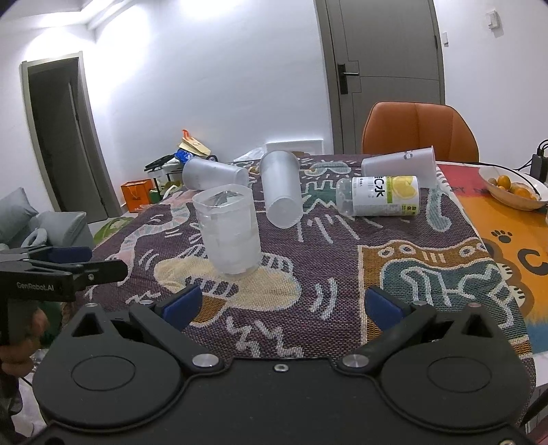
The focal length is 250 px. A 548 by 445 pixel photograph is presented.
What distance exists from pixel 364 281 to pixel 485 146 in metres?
1.266

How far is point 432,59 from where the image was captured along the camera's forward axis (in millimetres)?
1265

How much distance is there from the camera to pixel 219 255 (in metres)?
0.284

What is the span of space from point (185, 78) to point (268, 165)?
1869 millimetres

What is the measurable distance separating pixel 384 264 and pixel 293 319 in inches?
4.97

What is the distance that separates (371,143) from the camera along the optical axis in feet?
2.705

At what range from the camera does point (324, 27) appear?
136.3 centimetres

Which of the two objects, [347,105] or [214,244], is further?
[347,105]

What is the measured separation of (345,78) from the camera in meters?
1.532

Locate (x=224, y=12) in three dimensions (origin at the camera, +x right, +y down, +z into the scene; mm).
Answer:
(-431, -1649, 1410)

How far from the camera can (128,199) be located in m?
2.453

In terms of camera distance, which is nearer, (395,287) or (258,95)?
(395,287)

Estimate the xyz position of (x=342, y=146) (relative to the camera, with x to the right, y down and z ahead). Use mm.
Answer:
(456, -597, 1794)

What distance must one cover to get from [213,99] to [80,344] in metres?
2.119

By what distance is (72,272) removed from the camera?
0.437 ft

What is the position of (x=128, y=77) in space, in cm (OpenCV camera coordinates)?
(-145.4, -142.6, 179.8)

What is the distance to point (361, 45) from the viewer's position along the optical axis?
4.495 feet

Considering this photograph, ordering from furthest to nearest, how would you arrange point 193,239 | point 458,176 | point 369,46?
1. point 369,46
2. point 458,176
3. point 193,239

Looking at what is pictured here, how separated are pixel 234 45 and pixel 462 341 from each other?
6.885 ft

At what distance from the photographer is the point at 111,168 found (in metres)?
2.281

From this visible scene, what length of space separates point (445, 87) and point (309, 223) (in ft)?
5.694

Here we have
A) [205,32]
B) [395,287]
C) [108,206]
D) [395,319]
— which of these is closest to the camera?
[395,319]

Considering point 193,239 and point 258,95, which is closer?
point 193,239
